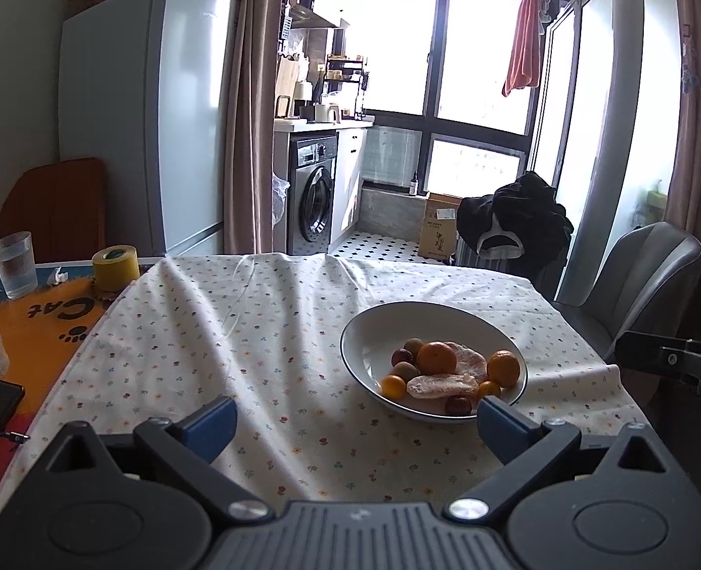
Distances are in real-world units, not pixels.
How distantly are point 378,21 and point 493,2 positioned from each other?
0.940 metres

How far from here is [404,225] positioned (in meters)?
2.971

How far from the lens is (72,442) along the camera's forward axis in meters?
0.069

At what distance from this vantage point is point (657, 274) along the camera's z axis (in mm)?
860

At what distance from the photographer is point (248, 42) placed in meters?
1.095

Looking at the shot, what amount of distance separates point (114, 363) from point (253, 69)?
1171 millimetres

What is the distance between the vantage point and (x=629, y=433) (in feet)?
0.234

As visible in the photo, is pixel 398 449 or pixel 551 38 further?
pixel 551 38

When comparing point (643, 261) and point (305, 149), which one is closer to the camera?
point (643, 261)

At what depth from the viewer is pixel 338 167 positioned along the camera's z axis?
92.50 inches

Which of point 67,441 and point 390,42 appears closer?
point 67,441

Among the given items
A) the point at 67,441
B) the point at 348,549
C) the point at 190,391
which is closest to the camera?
the point at 348,549

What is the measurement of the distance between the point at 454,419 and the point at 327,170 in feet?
6.643

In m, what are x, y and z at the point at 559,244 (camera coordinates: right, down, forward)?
(0.762, -0.160, 1.224)

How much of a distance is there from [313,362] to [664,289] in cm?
97.4

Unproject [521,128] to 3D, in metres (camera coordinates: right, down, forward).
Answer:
(1.306, -1.229, 2.511)

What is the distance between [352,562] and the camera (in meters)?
0.044

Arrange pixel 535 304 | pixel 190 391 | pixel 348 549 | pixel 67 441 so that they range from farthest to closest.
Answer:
pixel 535 304
pixel 190 391
pixel 67 441
pixel 348 549

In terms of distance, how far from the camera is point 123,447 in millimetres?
78

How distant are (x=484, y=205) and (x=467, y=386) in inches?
46.19

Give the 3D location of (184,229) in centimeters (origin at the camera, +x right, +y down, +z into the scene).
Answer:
(-53.0, -18.5, 111.7)

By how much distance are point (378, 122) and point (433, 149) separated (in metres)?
0.492

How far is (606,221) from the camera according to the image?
1.174m
